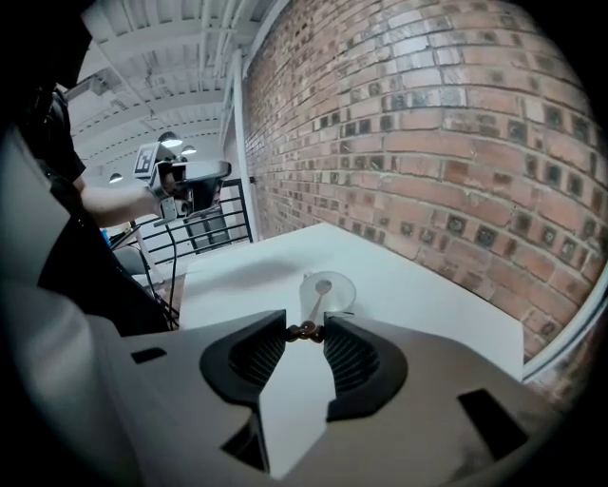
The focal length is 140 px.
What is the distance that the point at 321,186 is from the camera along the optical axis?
659mm

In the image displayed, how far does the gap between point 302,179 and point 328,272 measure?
67.5 cm

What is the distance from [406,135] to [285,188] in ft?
2.725

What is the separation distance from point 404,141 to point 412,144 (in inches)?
1.06

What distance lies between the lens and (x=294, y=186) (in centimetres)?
87.3

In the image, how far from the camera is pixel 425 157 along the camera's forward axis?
10.52 inches

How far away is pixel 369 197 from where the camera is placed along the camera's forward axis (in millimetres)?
457

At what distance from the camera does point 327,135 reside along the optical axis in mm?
524

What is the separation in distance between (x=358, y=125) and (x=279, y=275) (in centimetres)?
54.6

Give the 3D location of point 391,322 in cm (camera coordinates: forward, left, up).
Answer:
(22.1, -16.6, -15.7)

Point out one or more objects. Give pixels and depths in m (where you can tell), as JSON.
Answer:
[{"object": "spoon", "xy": [315, 306]}, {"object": "cup", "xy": [335, 292], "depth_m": 0.193}]

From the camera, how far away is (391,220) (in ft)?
1.340

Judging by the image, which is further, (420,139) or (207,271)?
(207,271)

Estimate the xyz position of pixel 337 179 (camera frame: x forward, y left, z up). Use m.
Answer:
(0.556, -0.141, 0.249)

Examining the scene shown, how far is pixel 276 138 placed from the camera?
90.2 cm

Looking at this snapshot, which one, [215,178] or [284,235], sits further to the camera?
[284,235]

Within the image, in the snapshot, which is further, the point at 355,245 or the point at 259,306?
the point at 355,245

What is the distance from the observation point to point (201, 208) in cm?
25.6
